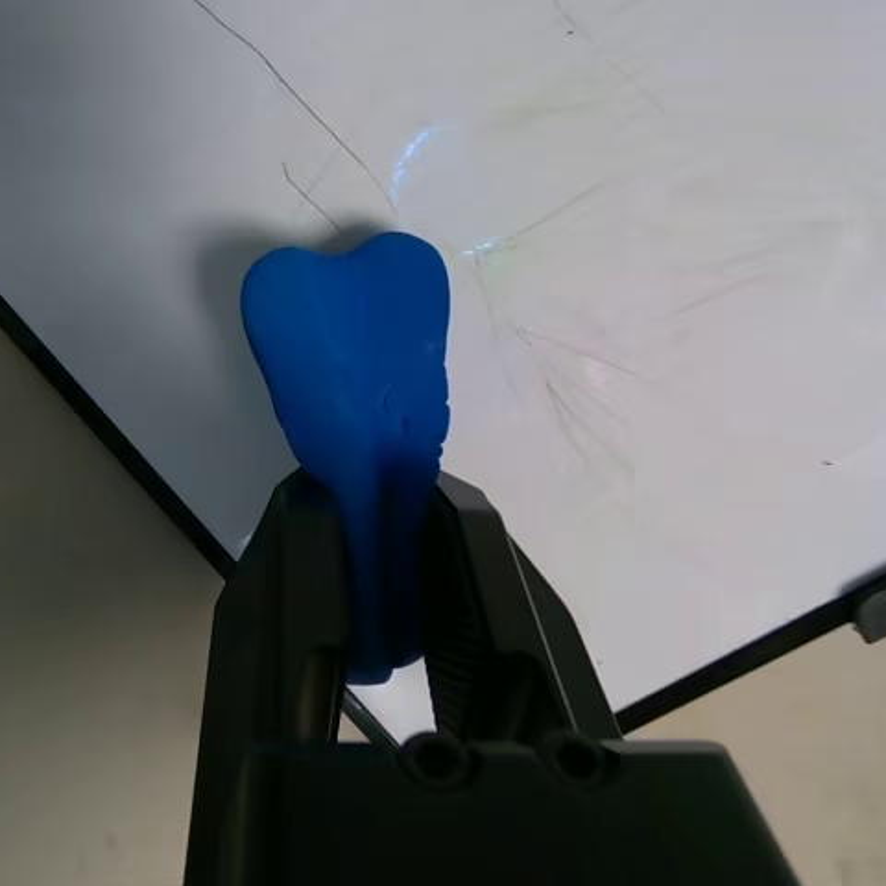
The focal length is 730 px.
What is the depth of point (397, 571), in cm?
11.9
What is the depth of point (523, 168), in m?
0.13
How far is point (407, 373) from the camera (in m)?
0.12
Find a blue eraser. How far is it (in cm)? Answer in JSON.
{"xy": [346, 331], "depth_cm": 11.7}
